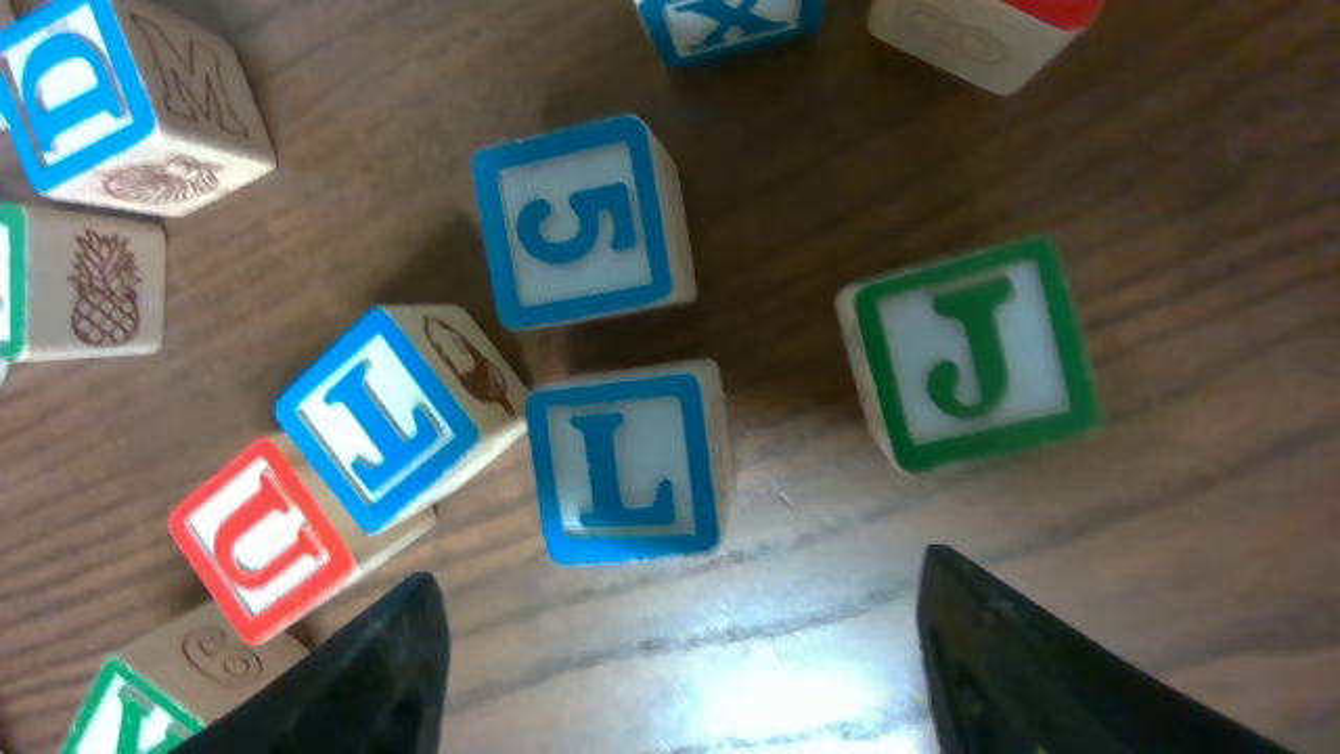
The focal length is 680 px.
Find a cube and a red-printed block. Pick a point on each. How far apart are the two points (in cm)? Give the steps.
Cube: at (631, 442), depth: about 11.0 cm
Red-printed block: at (254, 530), depth: about 12.4 cm
Gap in the image plane: about 7.2 cm
Depth gap = 12.4 - 11.0 = 1.4 cm
Straight-line distance = sqrt(gap in the image plane^2 + depth gap^2) = sqrt(7.2^2 + 1.4^2) = 7.3 cm
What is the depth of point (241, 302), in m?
0.155
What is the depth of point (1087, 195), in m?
0.123
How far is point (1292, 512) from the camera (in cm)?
12.2
